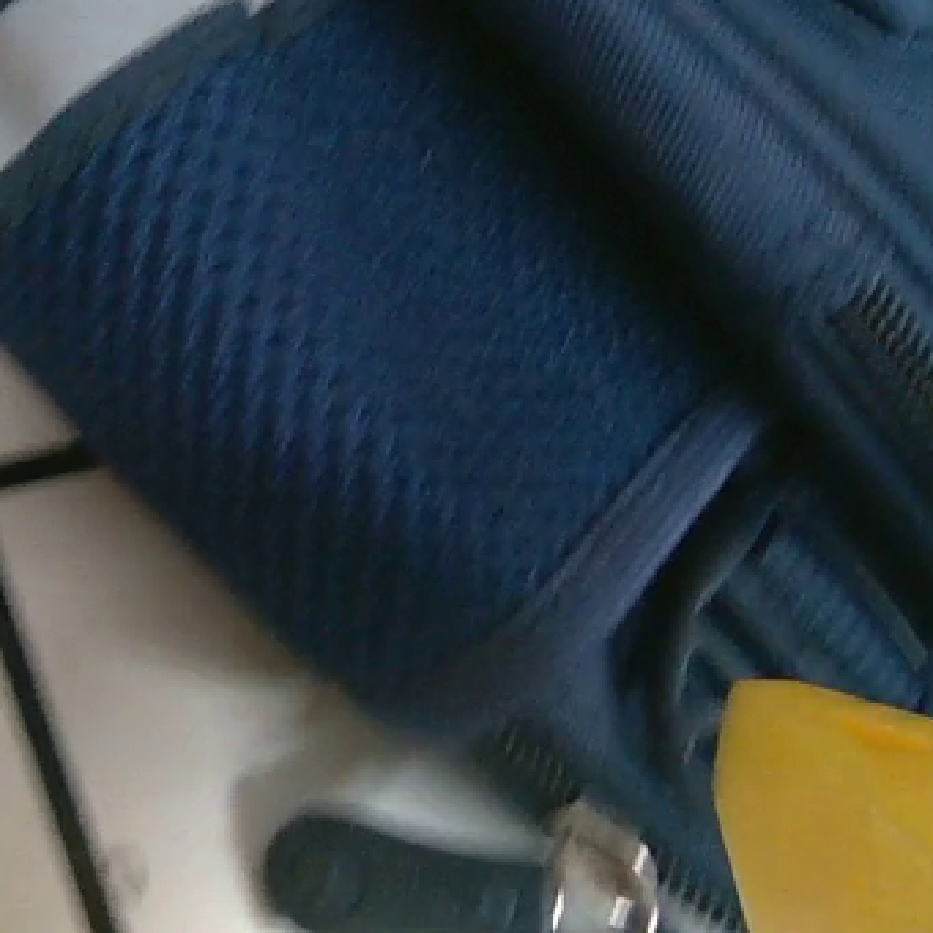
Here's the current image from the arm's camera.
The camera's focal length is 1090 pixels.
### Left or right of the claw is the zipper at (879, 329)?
Right.

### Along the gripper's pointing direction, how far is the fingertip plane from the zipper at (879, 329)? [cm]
2.6 centimeters.

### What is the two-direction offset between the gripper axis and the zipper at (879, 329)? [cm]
5.4 centimeters to the right and 2.6 centimeters up.

